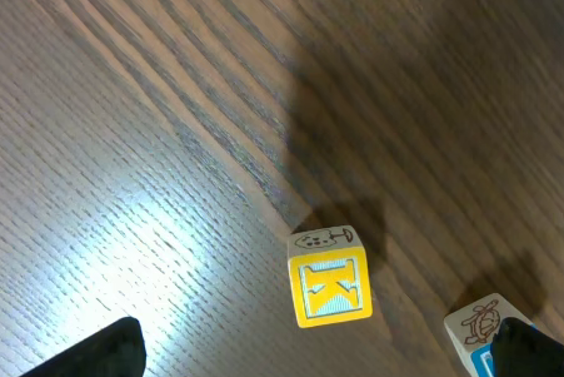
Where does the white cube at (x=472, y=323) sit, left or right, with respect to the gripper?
Should be right.
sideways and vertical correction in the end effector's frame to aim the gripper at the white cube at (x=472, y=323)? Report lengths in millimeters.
Move 72 millimeters to the right and 59 millimeters down.
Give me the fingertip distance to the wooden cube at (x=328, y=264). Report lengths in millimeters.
My estimate: 60 millimeters.
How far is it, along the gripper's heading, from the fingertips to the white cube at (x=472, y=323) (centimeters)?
The white cube at (x=472, y=323): 6.9 centimeters.
